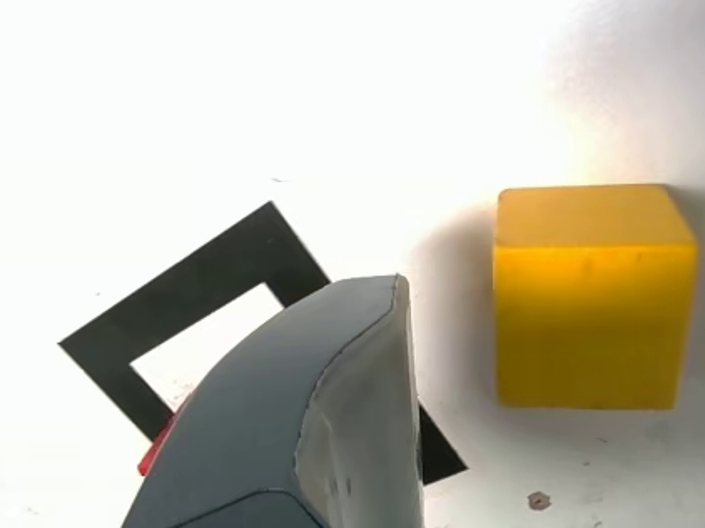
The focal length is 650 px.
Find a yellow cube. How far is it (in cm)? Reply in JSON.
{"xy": [593, 296], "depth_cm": 13.4}
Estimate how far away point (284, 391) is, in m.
0.091
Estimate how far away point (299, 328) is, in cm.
10.4
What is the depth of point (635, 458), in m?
0.203
